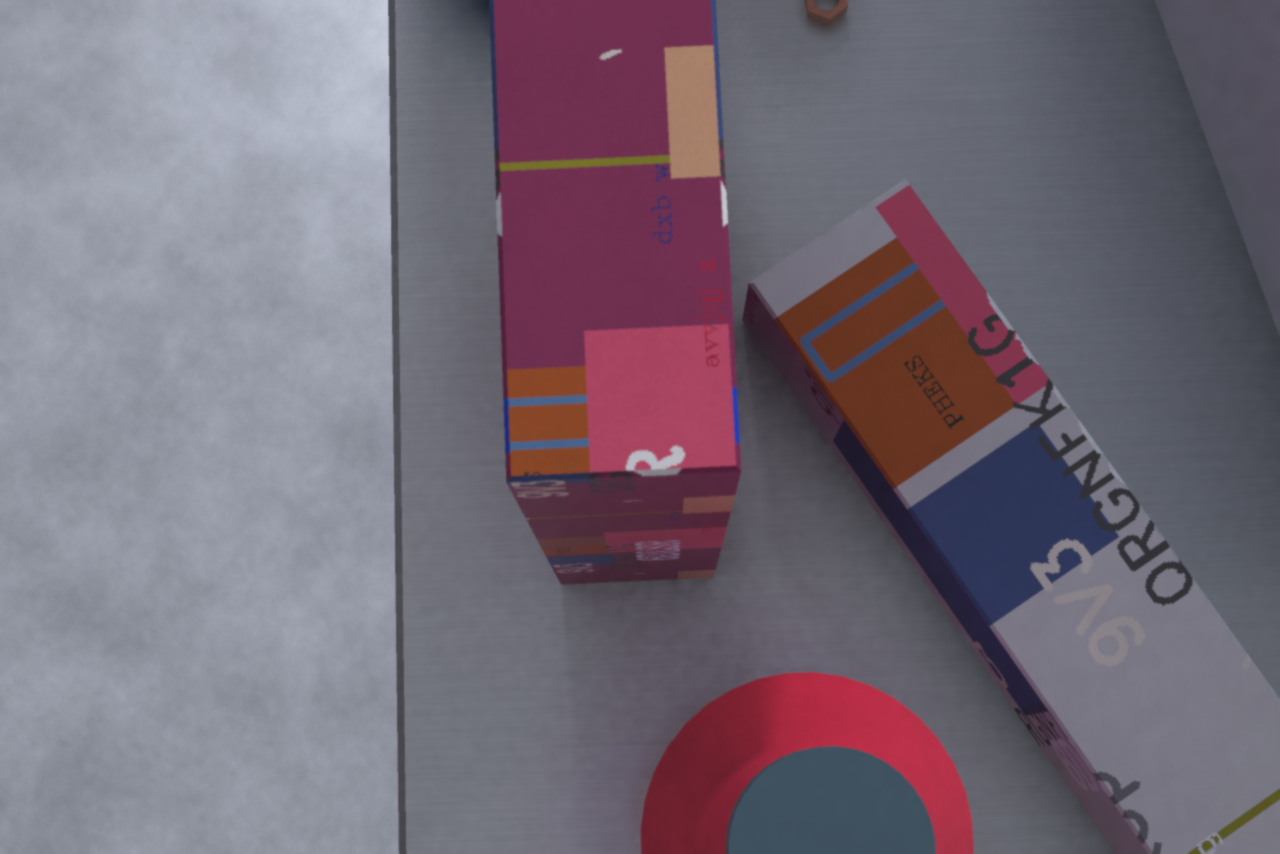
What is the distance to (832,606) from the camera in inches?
19.26

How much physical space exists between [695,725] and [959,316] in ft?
0.456

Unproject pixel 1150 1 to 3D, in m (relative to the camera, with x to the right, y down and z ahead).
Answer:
(0.124, -0.103, 0.512)

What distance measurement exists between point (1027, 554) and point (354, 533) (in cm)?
83.6

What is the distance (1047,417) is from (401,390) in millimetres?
151

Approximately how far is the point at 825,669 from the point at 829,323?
0.273 ft

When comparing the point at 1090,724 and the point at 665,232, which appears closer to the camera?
the point at 665,232

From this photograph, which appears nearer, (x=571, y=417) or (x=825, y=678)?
(x=571, y=417)

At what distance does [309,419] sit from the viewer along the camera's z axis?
1.258m

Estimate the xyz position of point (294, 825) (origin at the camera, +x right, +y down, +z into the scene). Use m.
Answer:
(-0.199, 0.230, 1.220)

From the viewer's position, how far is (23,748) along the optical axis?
4.030 feet

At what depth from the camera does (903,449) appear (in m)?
0.455

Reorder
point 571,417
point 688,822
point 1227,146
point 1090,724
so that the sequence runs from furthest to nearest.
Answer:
point 1227,146, point 1090,724, point 688,822, point 571,417

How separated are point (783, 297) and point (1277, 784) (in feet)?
0.480

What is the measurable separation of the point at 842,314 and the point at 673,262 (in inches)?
5.62

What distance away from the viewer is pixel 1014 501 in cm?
45.3

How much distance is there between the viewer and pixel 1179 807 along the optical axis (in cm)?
44.2

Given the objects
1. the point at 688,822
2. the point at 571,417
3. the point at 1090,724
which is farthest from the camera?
the point at 1090,724

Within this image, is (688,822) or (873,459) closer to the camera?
(688,822)

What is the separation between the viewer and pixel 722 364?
320 millimetres

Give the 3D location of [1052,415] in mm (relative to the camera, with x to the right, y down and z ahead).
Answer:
(89, -2, 456)

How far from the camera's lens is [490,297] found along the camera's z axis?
50.2 cm

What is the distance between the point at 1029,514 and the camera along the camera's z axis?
45.2 cm
